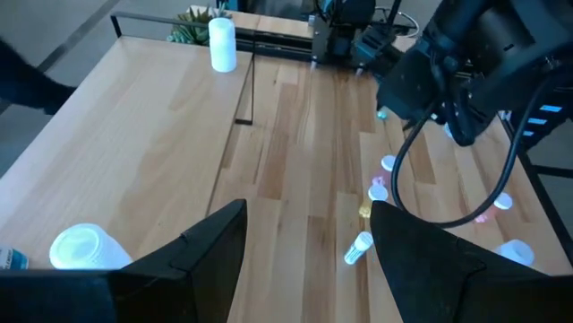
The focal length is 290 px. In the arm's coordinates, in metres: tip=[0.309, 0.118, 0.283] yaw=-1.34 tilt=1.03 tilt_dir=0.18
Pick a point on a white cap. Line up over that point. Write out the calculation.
White cap: at (377, 191)
Where the gripper would land: below the image
Gap right in the image ≈ 0.132 m
Gap up in the image ≈ 0.171 m
Image right, in the arm's axes = (cos(yaw), sin(yaw)) = (cos(-1.34), sin(-1.34)) = (0.229, -0.973)
Image up, in the arm's axes = (-sin(yaw), cos(yaw)) = (0.973, 0.229)
Move = gap right × image right + gap up × image up = 0.132 × (0.229, -0.973) + 0.171 × (0.973, 0.229) = (0.197, -0.089) m
Goal = tip + move = (0.309, 0.118) + (0.197, -0.089) = (0.506, 0.029) m
Distance to move = √(0.197² + (-0.089)²) = 0.216 m
Lined up before the move (within 0.02 m)? 0.216 ≥ 0.02, so no
